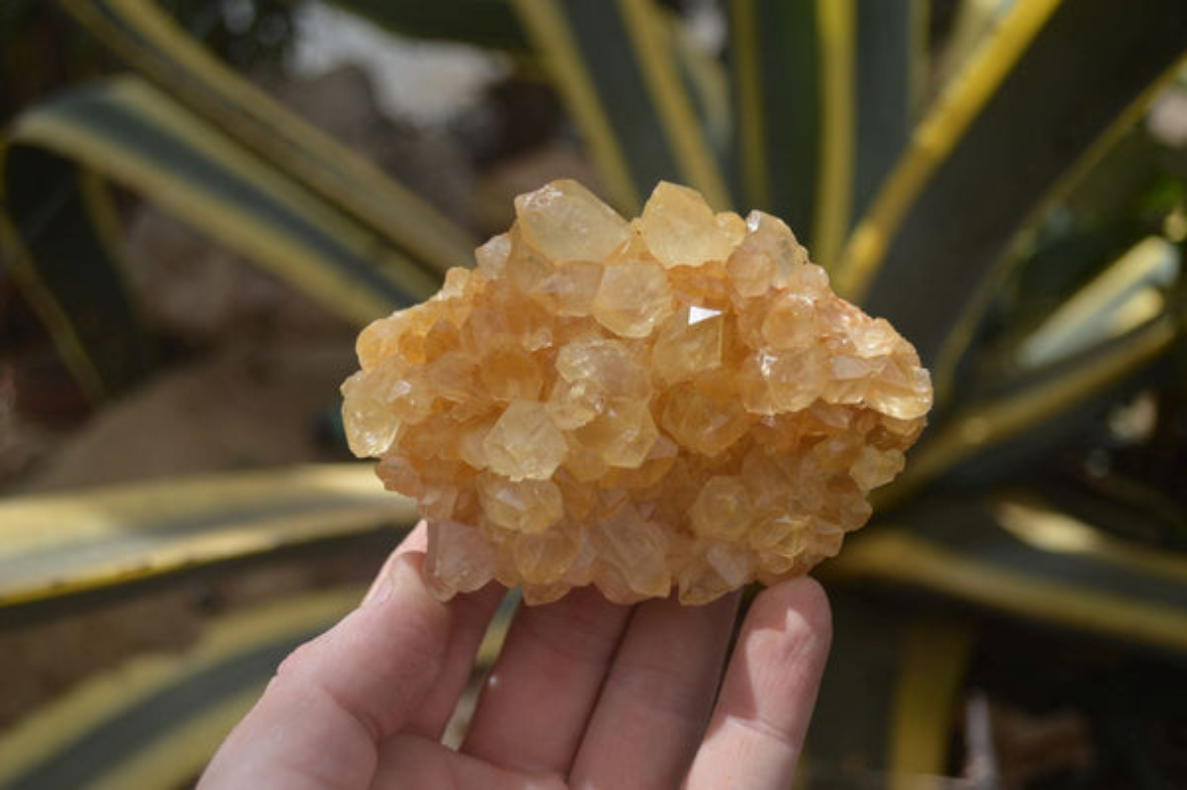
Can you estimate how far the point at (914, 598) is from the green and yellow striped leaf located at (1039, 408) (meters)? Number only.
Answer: 0.136
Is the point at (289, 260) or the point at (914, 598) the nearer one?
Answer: point at (914, 598)
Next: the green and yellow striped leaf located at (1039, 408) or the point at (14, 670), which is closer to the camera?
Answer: green and yellow striped leaf located at (1039, 408)
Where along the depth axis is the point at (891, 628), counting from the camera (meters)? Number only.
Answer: 0.887
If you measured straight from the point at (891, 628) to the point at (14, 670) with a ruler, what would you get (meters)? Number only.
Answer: 0.560
